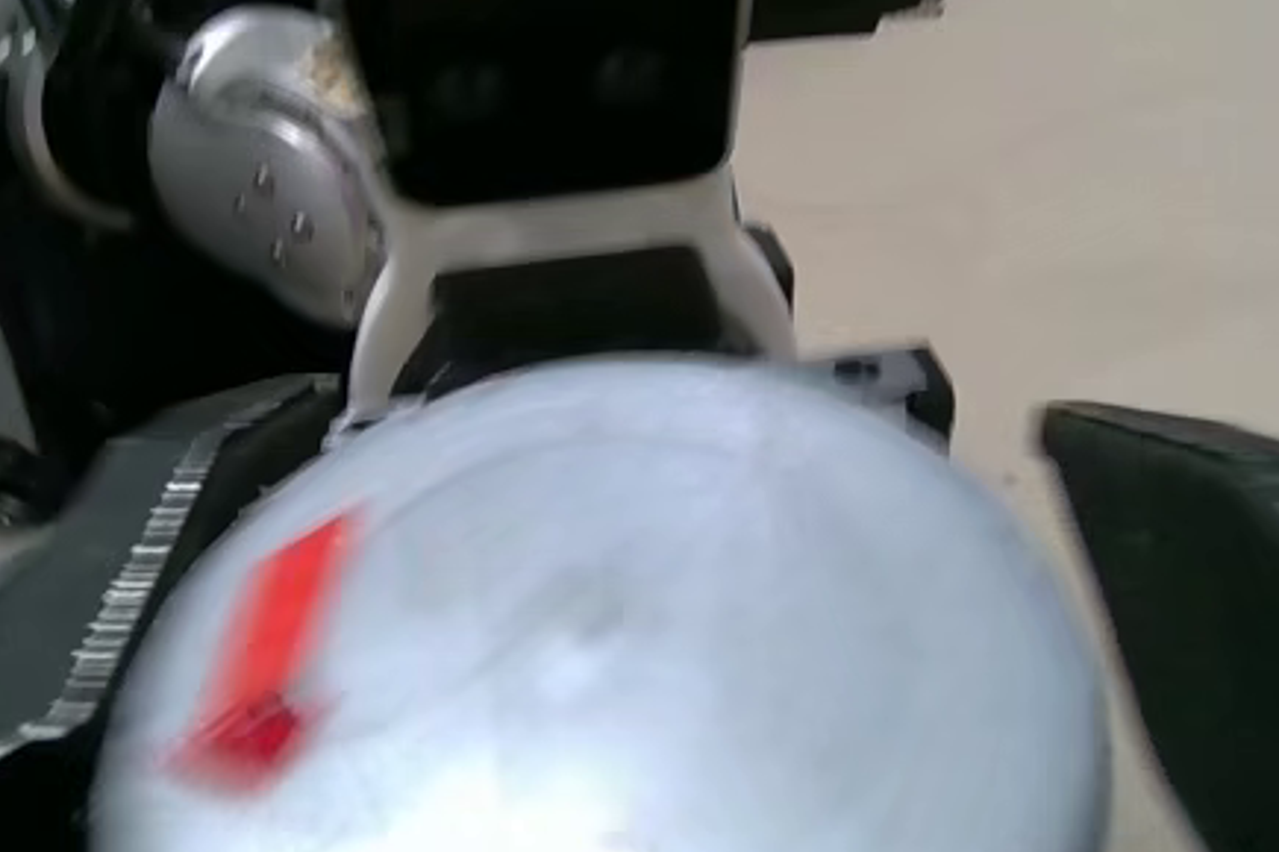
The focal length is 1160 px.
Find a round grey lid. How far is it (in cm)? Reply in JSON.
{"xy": [624, 697], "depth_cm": 6.2}
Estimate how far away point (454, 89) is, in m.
0.117
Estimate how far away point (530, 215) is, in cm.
13.5
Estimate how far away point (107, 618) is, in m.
0.062
